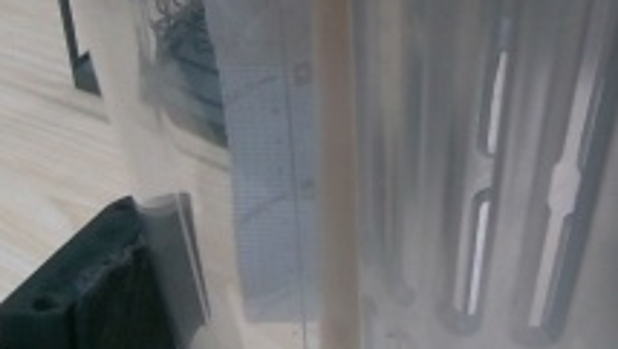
nearer of the spot at pixel (44, 105) and the spot at pixel (38, 183) ... The spot at pixel (38, 183)
distant one of the spot at pixel (131, 272), the spot at pixel (24, 180) ... The spot at pixel (24, 180)
est. distance the spot at pixel (50, 295) to the spot at pixel (24, 180) ... 263mm
distance camera to the spot at pixel (44, 180) ... 310mm
